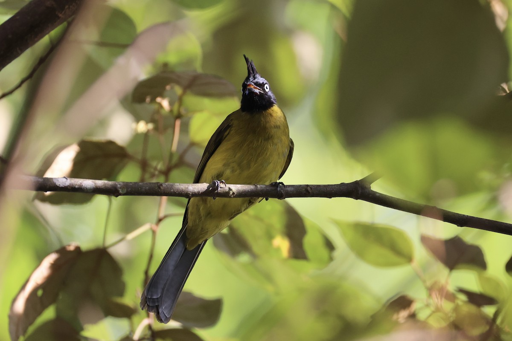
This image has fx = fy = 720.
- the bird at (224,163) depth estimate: 0.475 m.
